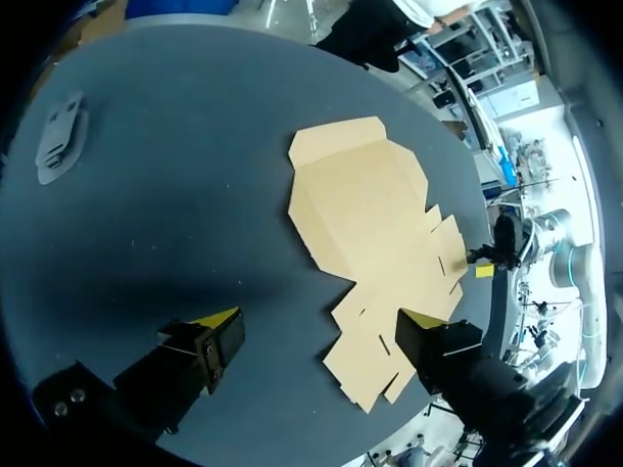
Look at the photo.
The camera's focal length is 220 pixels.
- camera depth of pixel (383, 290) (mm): 262
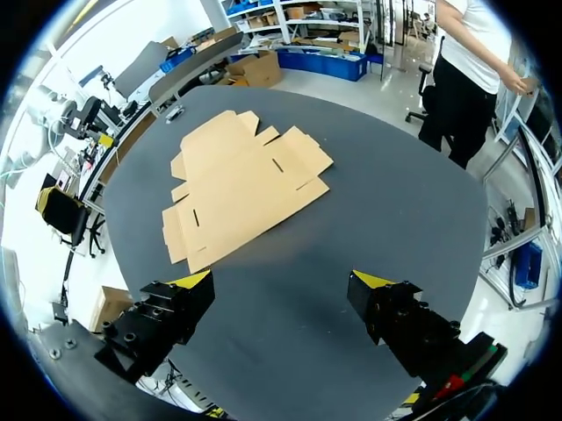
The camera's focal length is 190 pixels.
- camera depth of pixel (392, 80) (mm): 1543
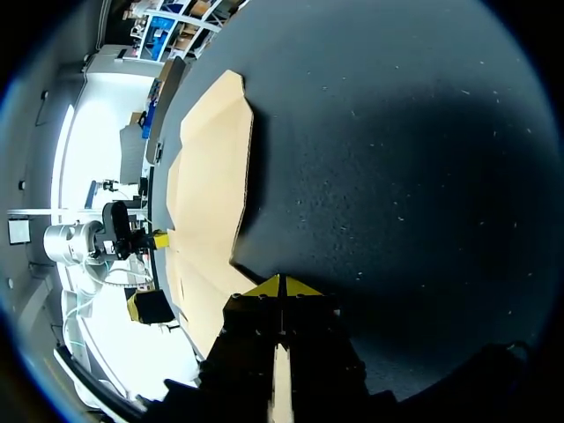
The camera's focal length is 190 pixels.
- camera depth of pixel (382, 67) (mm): 56
